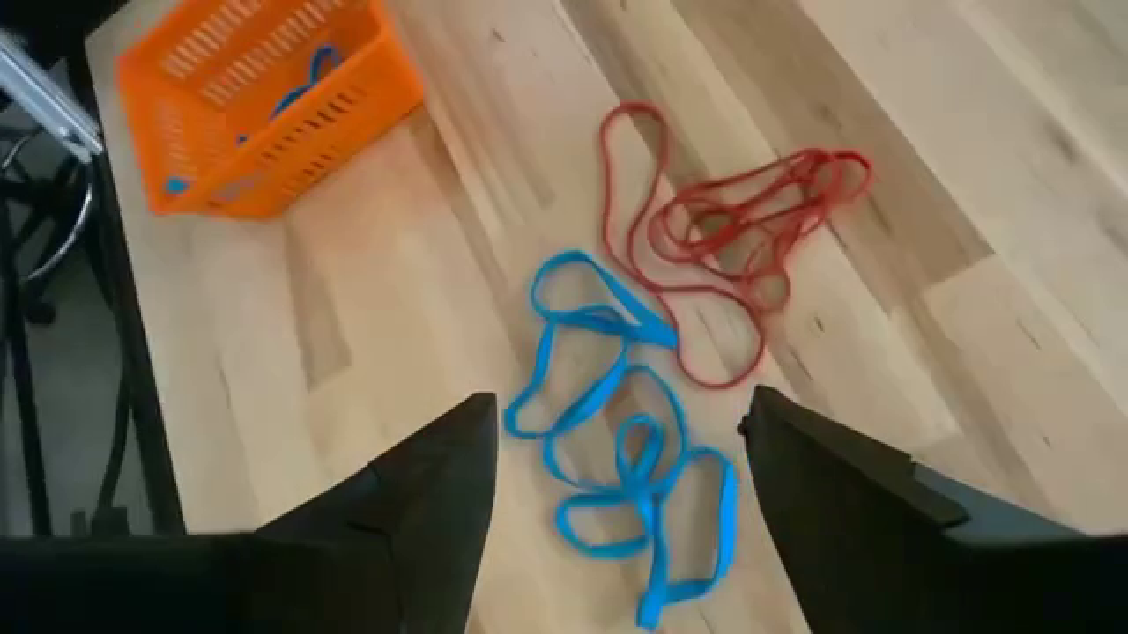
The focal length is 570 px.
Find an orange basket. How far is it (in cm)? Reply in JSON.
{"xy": [237, 152], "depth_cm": 27.3}
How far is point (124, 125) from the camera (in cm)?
39.4
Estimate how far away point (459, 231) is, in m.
0.288
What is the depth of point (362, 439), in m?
0.285
